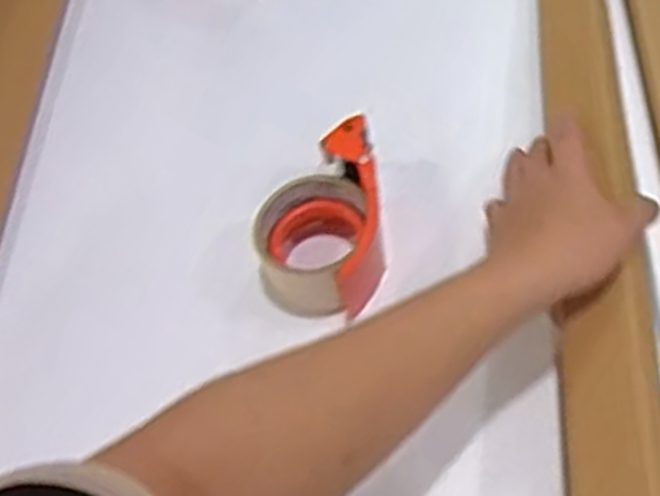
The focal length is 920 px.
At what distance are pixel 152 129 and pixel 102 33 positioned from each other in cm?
13.2

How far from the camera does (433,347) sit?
1.596 feet

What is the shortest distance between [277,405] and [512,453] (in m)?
0.204

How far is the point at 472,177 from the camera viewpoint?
0.727 metres

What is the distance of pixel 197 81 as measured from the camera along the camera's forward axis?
0.790 m

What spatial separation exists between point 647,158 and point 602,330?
0.661 ft

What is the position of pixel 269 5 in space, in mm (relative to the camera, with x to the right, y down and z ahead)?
(-56, -224, 844)

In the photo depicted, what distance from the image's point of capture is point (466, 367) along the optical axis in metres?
0.506

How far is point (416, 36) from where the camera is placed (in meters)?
0.810

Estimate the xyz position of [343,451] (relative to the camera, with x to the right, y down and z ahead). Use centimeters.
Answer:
(0.7, 10.0, 45.4)

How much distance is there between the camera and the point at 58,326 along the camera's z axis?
2.191ft

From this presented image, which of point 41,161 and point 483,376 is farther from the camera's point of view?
point 41,161

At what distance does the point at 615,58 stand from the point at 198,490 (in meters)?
0.527

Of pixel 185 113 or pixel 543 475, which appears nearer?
pixel 543 475

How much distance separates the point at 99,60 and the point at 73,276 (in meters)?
0.224

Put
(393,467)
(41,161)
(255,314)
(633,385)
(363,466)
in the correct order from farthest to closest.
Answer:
(41,161)
(255,314)
(393,467)
(633,385)
(363,466)

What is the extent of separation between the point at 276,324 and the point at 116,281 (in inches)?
4.94

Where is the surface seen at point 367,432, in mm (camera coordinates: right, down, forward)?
(19, 92, 462)

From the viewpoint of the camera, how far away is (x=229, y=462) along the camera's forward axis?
423mm

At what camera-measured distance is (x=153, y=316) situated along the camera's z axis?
675 mm

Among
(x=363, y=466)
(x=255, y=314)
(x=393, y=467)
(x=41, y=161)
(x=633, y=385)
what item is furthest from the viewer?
(x=41, y=161)

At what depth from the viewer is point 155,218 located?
722 mm

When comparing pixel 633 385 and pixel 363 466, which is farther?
pixel 633 385
